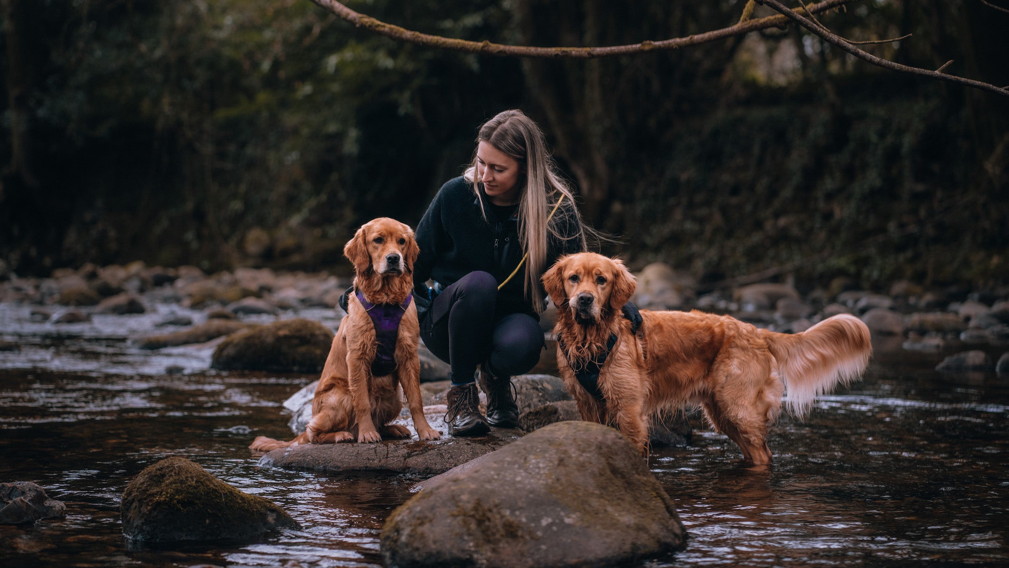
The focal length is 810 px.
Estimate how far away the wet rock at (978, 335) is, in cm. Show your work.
Edges: (959, 336), (992, 336)
Physical size ≈ 37.8 cm
Apparent size = 992 - 959 = 33 px
Depth = focal length * physical size / apparent size = 810 * 37.8 / 33 = 927.8 cm
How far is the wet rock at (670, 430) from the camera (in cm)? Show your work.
Edges: (649, 429), (692, 429)
Physical size ≈ 26.5 cm
Apparent size = 692 - 649 = 43 px
Depth = focal length * physical size / apparent size = 810 * 26.5 / 43 = 499.2 cm
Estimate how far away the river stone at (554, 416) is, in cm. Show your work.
Edges: (519, 422), (578, 409)
Physical size ≈ 36.4 cm
Apparent size = sqrt((578 - 519)^2 + (422 - 409)^2) = 60 px
Depth = focal length * physical size / apparent size = 810 * 36.4 / 60 = 491.4 cm
